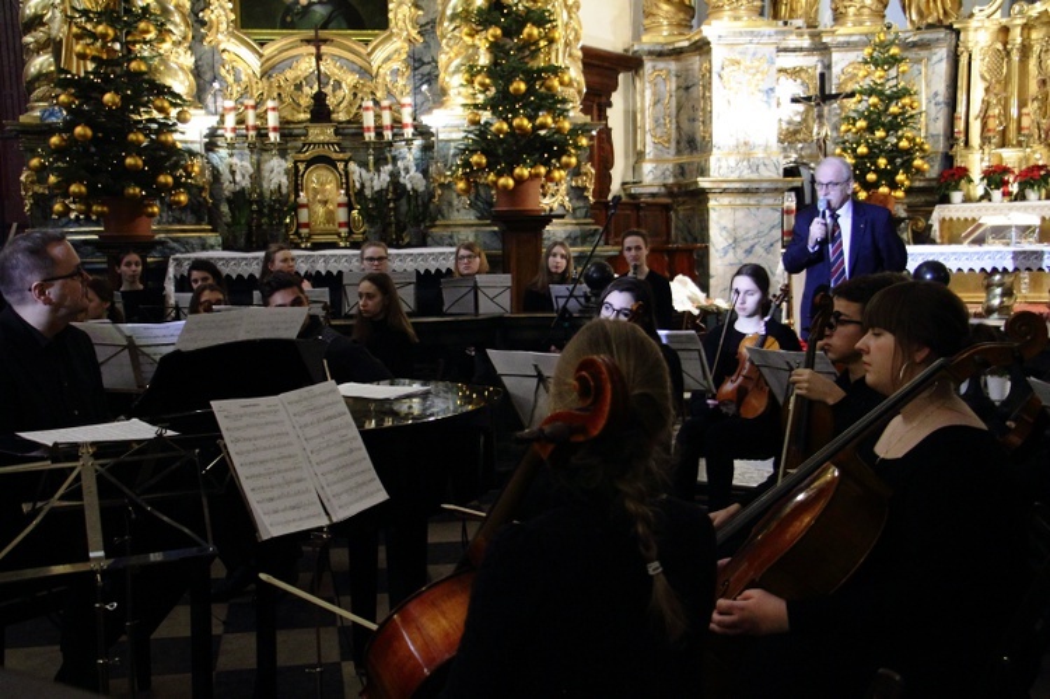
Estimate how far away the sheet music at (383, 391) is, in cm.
469.5
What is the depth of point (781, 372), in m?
4.754
